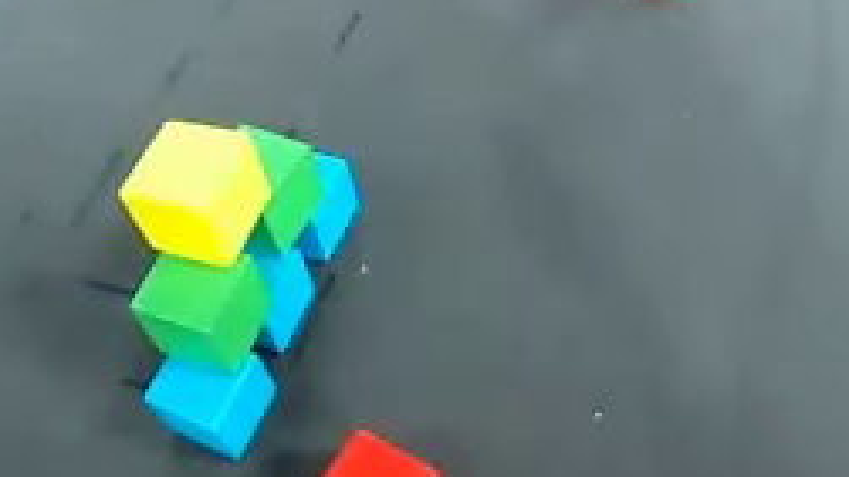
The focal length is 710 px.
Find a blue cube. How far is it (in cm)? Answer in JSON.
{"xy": [218, 407], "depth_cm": 22.7}
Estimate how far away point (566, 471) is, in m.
0.227
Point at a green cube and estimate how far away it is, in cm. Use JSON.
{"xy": [201, 316], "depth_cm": 21.0}
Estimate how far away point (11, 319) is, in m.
0.296
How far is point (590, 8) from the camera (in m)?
0.337
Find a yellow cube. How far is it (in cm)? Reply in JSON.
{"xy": [194, 191], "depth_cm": 19.5}
